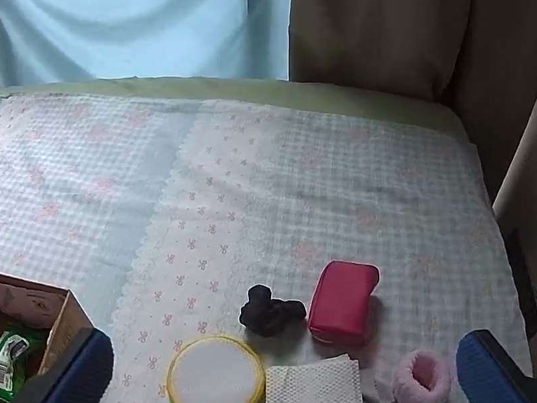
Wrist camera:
If you number the objects in this photo along a horizontal line so that the black scrunchie located at (271,310) gets a smaller number than the pink scrunchie located at (423,383), do you start counting from the right or left?
=> left
Passing an item from the spot of the black scrunchie located at (271,310) to the spot of the pink scrunchie located at (423,383), which image direction does it move: left or right?
=> right
